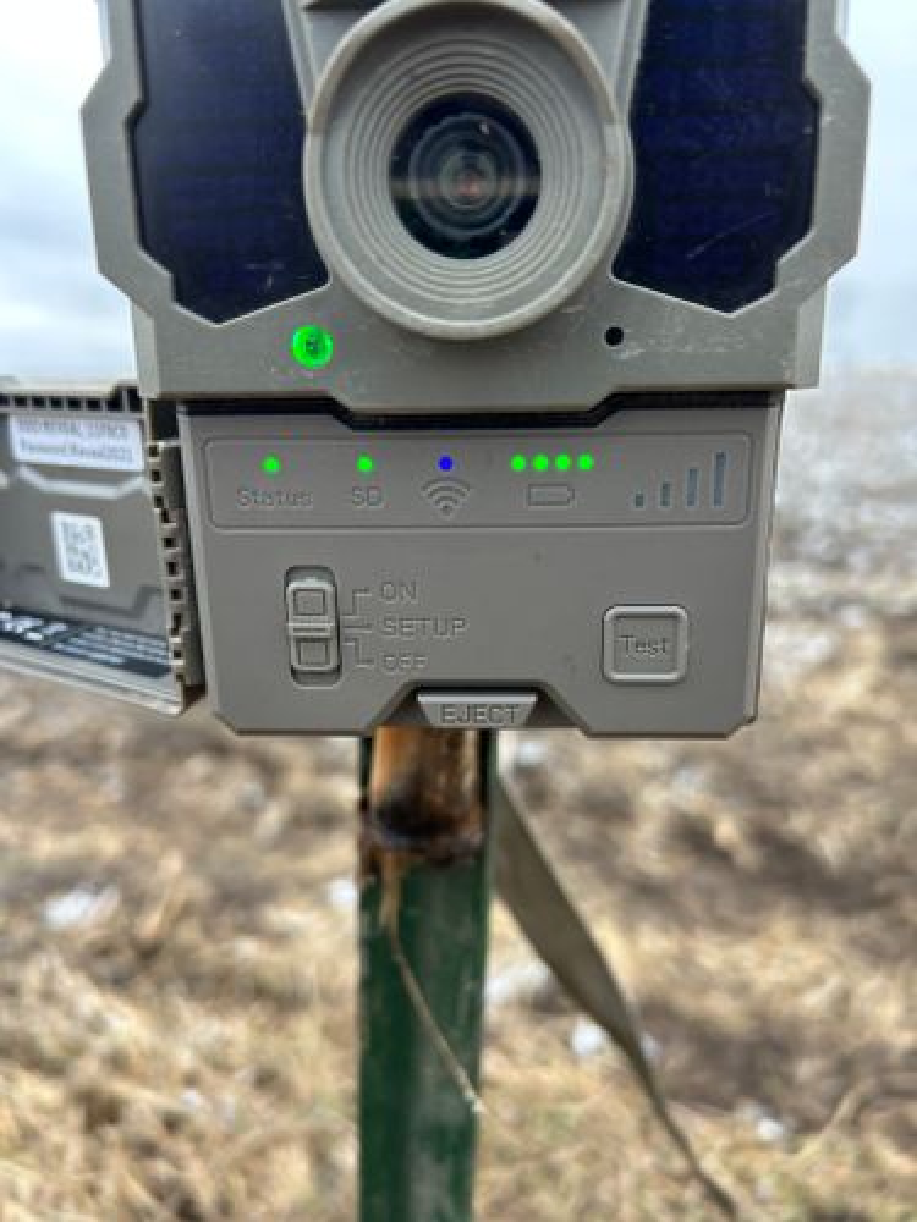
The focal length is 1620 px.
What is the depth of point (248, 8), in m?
0.216
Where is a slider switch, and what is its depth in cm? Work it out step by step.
Pixel: (314, 624)
Edge pixels: (306, 570), (316, 673)
Span in the image = √((316 − 306)² + (673 − 570)²) = 103 px
Physical span ≈ 1.5 cm
Distance from the camera = focal length × physical span ÷ span in the image = 1620 × 1.5 ÷ 103 = 23.6 cm
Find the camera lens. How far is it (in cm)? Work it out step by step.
Pixel: (465, 177)
Edge pixels: (463, 257), (468, 94)
Span in the image = √((468 − 463)² + (257 − 94)²) = 163 px
Physical span ≈ 2.2 cm
Distance from the camera = focal length × physical span ÷ span in the image = 1620 × 2.2 ÷ 163 = 21.9 cm
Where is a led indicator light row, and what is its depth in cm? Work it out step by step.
Pixel: (448, 463)
Edge pixels: (262, 465), (595, 463)
Span in the image = √((595 − 262)² + (465 − 463)²) = 333 px
Physical span ≈ 4.7 cm
Distance from the camera = focal length × physical span ÷ span in the image = 1620 × 4.7 ÷ 333 = 22.9 cm
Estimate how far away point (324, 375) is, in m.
0.222
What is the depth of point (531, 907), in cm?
33.2
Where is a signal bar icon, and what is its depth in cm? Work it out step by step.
Pixel: (693, 487)
Edge pixels: (634, 507), (727, 475)
Span in the image = √((727 − 634)² + (507 − 475)²) = 98 px
Physical span ≈ 1.4 cm
Distance from the camera = focal length × physical span ÷ span in the image = 1620 × 1.4 ÷ 98 = 23.1 cm
